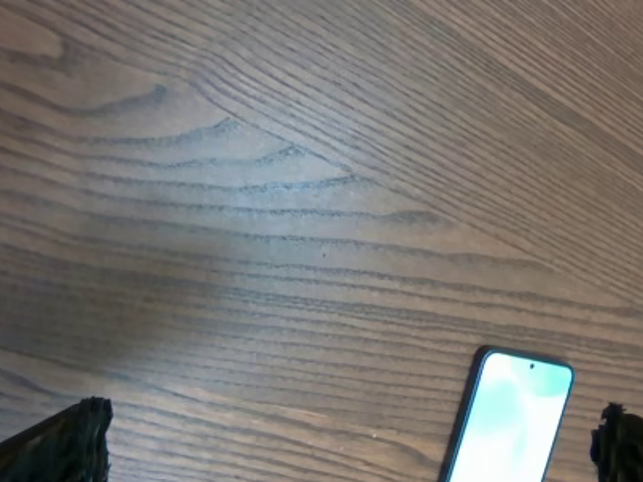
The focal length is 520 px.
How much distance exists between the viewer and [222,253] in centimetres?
23.6

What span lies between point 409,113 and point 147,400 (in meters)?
0.184

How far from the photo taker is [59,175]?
0.211 metres

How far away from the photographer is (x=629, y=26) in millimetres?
309

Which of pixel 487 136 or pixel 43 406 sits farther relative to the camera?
pixel 487 136

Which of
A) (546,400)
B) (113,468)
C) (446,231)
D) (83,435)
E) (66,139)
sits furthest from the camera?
(546,400)

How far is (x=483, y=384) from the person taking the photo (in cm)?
28.8

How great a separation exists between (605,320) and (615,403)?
62mm

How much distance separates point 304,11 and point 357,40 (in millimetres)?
28

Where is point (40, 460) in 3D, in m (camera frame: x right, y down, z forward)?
(-0.042, 0.033, 0.079)

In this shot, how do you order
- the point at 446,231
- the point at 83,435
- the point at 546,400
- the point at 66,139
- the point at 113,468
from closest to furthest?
the point at 83,435 < the point at 66,139 < the point at 113,468 < the point at 446,231 < the point at 546,400

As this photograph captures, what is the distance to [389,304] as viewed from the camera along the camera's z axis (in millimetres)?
270

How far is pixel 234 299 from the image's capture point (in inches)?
9.48

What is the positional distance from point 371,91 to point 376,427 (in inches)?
6.90

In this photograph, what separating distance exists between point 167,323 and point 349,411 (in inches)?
4.10

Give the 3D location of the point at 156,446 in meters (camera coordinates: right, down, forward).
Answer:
(-0.074, 0.093, 0.236)

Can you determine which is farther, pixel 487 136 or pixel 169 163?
pixel 487 136

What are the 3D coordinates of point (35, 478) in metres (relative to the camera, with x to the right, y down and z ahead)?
(-0.042, 0.035, 0.078)

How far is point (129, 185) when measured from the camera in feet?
0.722

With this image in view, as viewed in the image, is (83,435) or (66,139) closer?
(83,435)

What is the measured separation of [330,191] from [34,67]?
0.129 meters

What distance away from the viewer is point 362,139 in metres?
0.254

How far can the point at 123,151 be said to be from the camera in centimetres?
21.8
